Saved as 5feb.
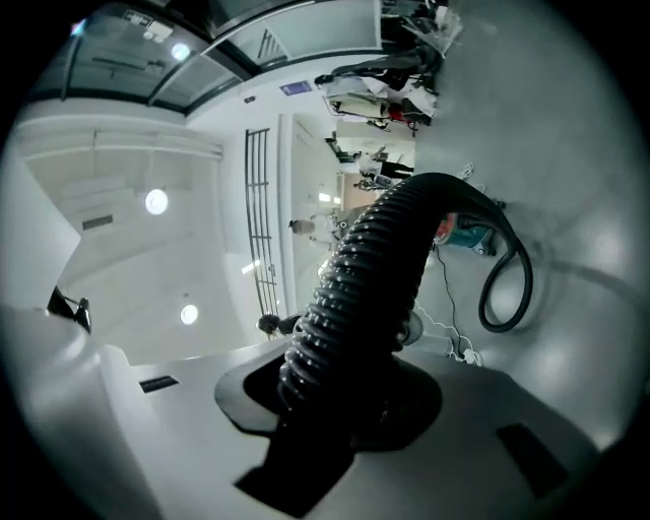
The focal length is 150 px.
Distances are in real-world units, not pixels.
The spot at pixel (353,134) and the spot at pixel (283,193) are two hundred fourteen centimetres apart.
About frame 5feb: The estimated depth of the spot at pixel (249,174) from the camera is three hundred thirty-eight centimetres.
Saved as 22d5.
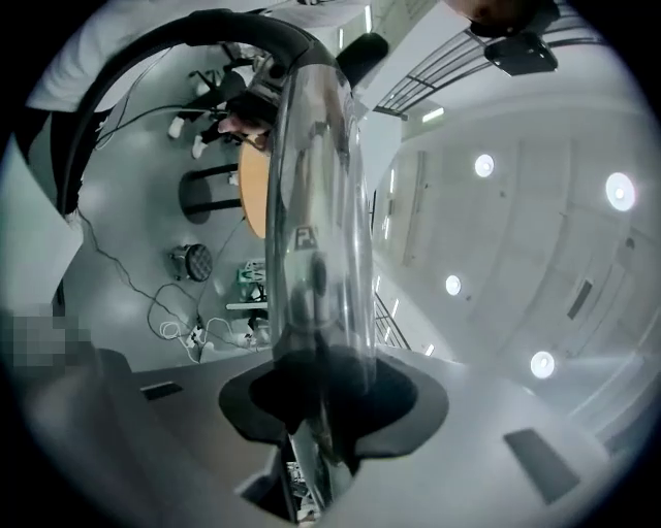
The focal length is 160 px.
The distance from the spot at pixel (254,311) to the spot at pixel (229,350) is seventy-eight centimetres.
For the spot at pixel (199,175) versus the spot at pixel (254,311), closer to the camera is the spot at pixel (199,175).
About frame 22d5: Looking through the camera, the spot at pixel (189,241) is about one hundred twenty-seven centimetres away.
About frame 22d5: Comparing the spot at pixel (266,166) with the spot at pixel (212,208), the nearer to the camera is the spot at pixel (212,208).
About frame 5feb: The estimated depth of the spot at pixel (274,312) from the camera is four hundred seventy centimetres.
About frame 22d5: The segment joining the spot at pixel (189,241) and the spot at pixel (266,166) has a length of one hundred sixteen centimetres.
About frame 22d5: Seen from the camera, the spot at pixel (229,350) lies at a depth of one hundred eighty-five centimetres.
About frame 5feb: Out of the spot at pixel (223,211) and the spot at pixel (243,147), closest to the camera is the spot at pixel (243,147).
